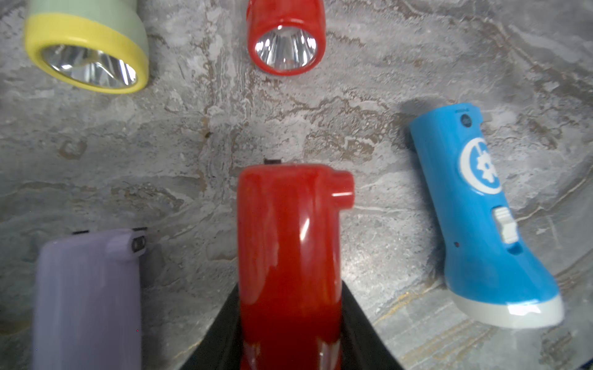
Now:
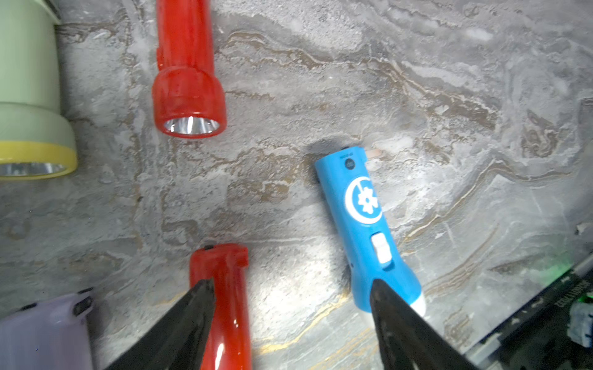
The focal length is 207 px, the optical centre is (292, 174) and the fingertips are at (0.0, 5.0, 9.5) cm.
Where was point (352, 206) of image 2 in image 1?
[470, 170]
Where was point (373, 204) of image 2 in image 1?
[492, 172]
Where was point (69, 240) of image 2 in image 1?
[127, 169]
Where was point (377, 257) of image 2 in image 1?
[501, 235]
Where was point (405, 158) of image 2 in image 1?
[506, 135]
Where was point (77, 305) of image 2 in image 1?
[135, 241]
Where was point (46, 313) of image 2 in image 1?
[102, 241]
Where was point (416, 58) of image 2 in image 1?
[525, 23]
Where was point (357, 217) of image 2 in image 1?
[475, 184]
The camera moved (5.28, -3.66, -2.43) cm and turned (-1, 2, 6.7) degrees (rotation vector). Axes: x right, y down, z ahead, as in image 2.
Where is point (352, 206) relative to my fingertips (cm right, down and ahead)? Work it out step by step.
Same point in image 1: (470, 170)
Lens distortion: small
Corrected for the turn = (470, 170) rotated by (1, -2, -6.7) degrees = (456, 147)
Shift in x = 456 - 352 = 104 px
Pixels from centre = 456 - 292 = 164 px
Depth = (focal length * move right - pixels from centre * move ahead) / shift = (207 * 5.28 - 164 * (-2.43)) / 104 = (1092.96 - (-398.52)) / 104 = 1491.48 / 104 = 14.3 cm
Right of the camera: about 4.2 cm
Down from the camera: about 2.0 cm
Offset = (right, down, depth) - fingertips = (4.2, 2.0, 14.3) - (0.0, 5.0, 9.5) = (4.2, -3.0, 4.8) cm
Between the fingers? no
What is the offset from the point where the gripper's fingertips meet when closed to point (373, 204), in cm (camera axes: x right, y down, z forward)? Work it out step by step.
Same point in image 1: (492, 172)
Lens distortion: small
Corrected for the turn = (492, 172) rotated by (1, -2, -6.7) degrees = (477, 146)
Shift in x = 477 - 373 = 104 px
Pixels from centre = 477 - 292 = 185 px
Depth = (focal length * move right - pixels from centre * move ahead) / shift = (207 * 5.28 - 185 * (-2.43)) / 104 = (1092.96 - (-449.55)) / 104 = 1542.51 / 104 = 14.8 cm
Right of the camera = (x - centre x) * depth / focal length = (373 - 292) * 14.8 / 207 = 5.8 cm
Down from the camera = (y - centre y) * depth / focal length = (204 - 174) * 14.8 / 207 = 2.1 cm
Offset = (right, down, depth) - fingertips = (5.8, 2.1, 14.8) - (0.0, 5.0, 9.5) = (5.8, -2.9, 5.3) cm
Between the fingers? no
